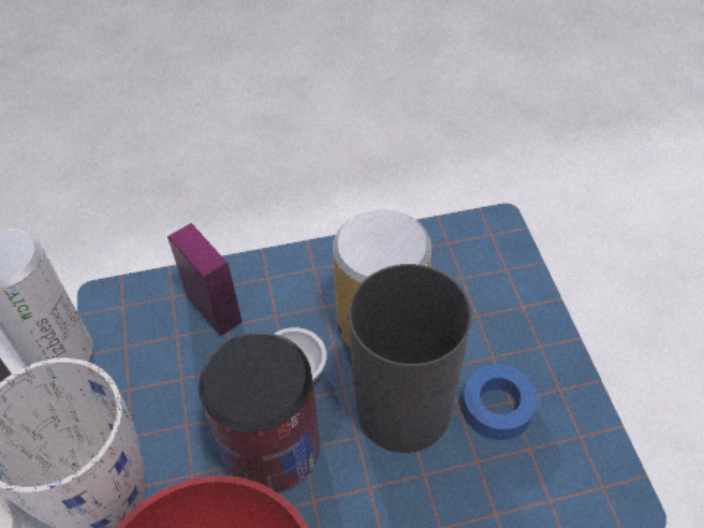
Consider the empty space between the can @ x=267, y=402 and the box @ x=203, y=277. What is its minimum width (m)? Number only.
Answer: 0.076
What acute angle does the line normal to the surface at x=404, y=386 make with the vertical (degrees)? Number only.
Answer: 89
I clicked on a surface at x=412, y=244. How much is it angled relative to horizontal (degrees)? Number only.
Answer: 0
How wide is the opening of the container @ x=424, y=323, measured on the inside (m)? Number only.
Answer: 0.078
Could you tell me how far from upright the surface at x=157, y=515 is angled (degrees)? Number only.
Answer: 7
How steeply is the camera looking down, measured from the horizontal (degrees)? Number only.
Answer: 52
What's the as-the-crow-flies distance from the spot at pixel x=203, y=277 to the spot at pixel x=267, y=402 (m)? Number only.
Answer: 0.137
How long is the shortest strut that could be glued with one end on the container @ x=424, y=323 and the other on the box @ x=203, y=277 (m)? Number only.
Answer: 0.119
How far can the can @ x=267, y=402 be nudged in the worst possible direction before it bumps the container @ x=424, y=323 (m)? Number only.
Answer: 0.030
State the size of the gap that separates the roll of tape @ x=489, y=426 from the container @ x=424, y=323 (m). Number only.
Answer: 0.008
